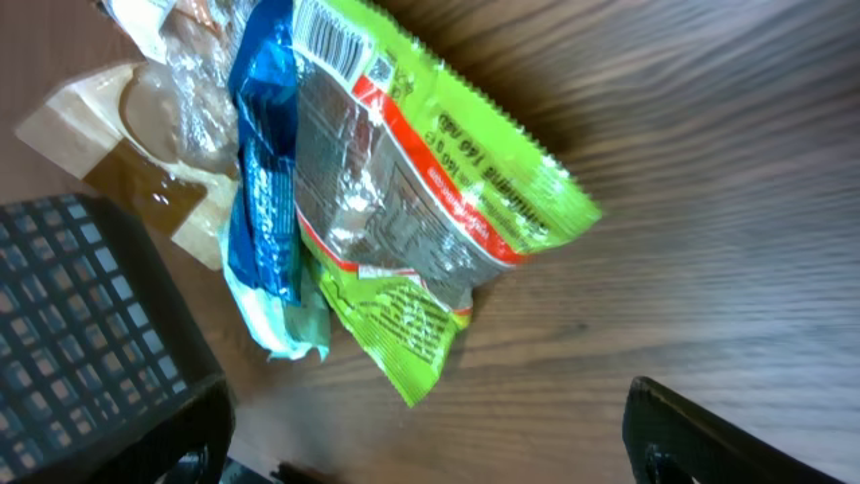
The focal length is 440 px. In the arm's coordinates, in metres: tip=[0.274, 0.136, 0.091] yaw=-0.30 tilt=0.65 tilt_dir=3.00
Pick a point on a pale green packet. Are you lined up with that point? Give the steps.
Pale green packet: pixel (437, 196)
Where the gripper would land, going straight down: (592, 222)
Offset right in the image ≈ -0.043 m
Offset up in the image ≈ 0.013 m
Image right, in the arm's axes = (cos(yaw), sin(yaw)) = (cos(-0.30), sin(-0.30)) = (0.955, -0.296)
Image up, in the arm's axes = (-sin(yaw), cos(yaw)) = (0.296, 0.955)
Move = offset right * image right + offset up * image up = -0.043 * (0.955, -0.296) + 0.013 * (0.296, 0.955) = (-0.037, 0.025) m
New position = tip + move = (0.274, 0.136) + (-0.037, 0.025) = (0.237, 0.161) m
Distance to move = sqrt((-0.037)^2 + 0.025^2) = 0.045 m
Lined up (within 0.02 m)? 0.045 >= 0.02, so no
